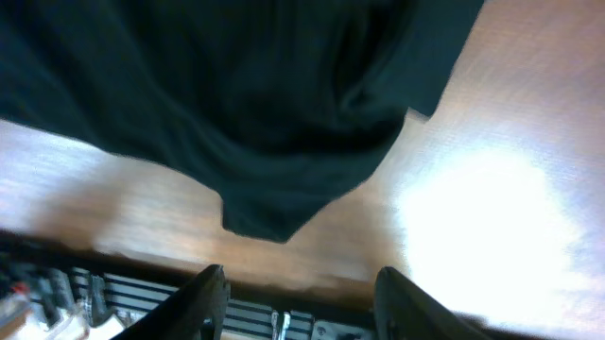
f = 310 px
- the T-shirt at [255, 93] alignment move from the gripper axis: left by 3.8 centimeters, then up by 2.3 centimeters
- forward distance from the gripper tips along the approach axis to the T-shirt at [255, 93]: 18.4 centimeters
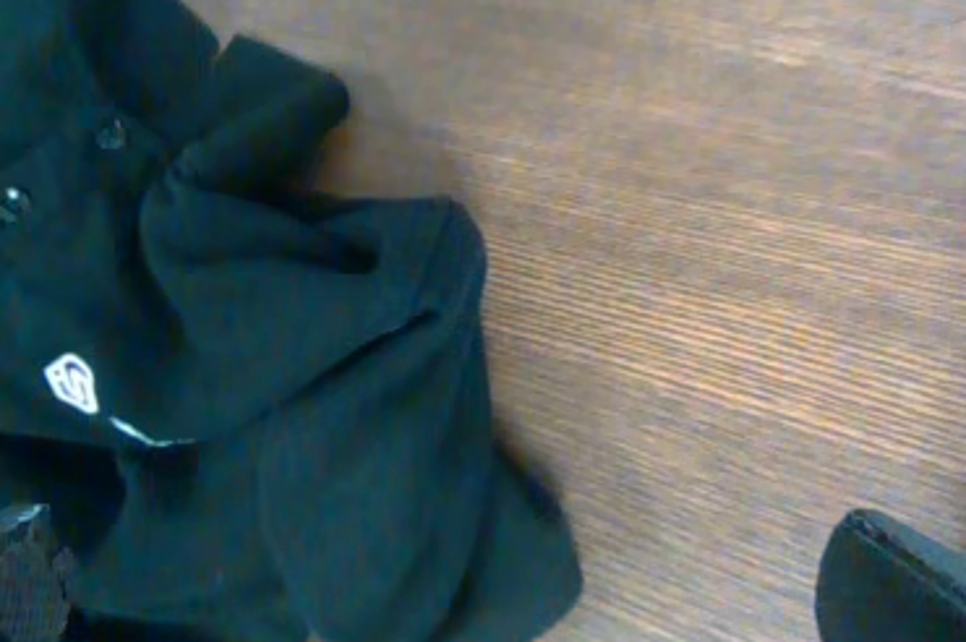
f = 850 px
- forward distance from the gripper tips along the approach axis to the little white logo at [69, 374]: 17.1 centimeters
